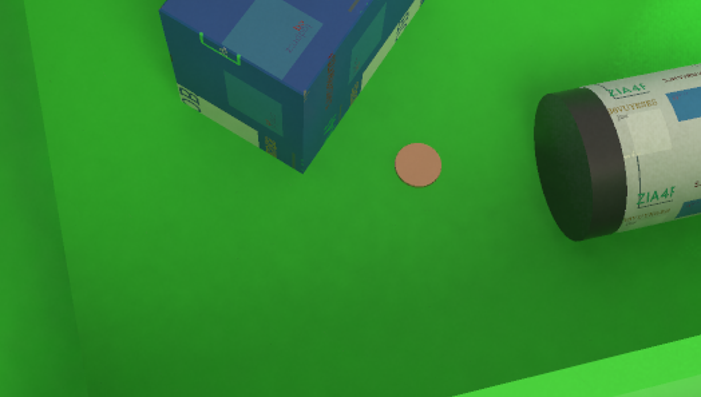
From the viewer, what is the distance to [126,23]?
1.559ft

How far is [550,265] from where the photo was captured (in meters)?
0.44

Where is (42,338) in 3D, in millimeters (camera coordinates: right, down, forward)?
(-107, 49, 347)

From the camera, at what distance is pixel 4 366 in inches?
11.29

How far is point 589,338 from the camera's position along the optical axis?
0.43 meters

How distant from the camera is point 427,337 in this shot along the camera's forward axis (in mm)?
428

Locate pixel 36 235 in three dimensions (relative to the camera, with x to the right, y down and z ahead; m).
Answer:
(-0.118, 0.014, 0.379)

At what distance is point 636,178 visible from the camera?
0.40 meters

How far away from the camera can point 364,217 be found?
447mm

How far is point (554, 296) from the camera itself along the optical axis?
0.44 m

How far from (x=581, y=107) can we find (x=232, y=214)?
15.9 cm
